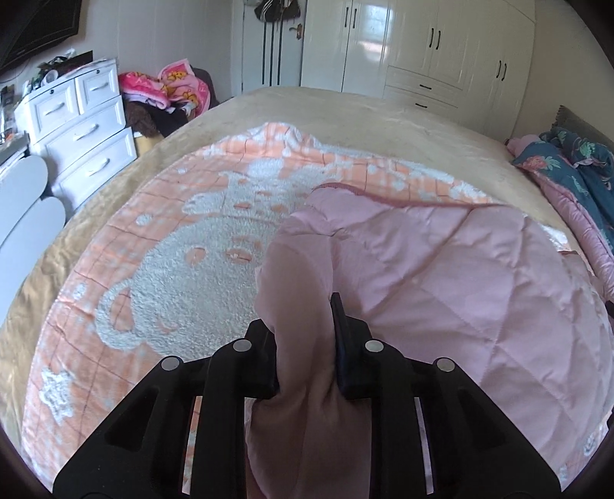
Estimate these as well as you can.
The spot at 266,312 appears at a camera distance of ten centimetres.
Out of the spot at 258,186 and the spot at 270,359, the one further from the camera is the spot at 258,186.
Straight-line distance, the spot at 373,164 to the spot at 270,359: thirty-eight centimetres.
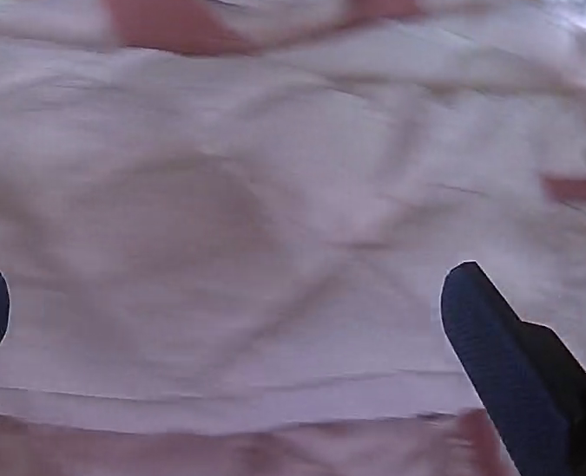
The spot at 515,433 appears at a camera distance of eight centimetres.
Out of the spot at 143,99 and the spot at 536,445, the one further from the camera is the spot at 143,99.
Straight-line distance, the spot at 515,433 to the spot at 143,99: nineteen centimetres.
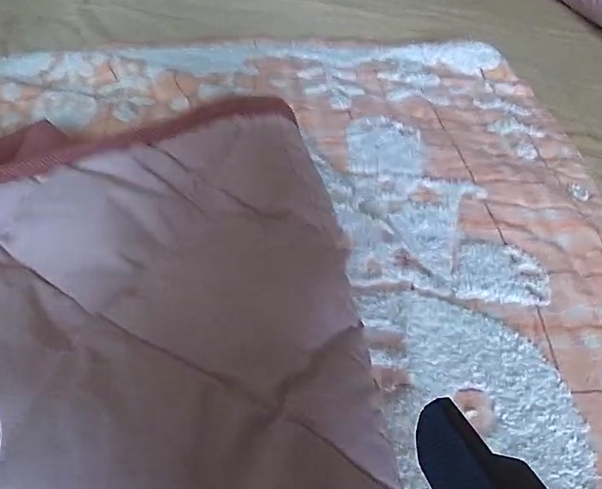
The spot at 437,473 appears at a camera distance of ten centimetres.
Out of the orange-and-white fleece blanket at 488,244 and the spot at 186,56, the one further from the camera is the spot at 186,56.
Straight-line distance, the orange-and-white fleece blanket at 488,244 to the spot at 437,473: twenty-three centimetres.
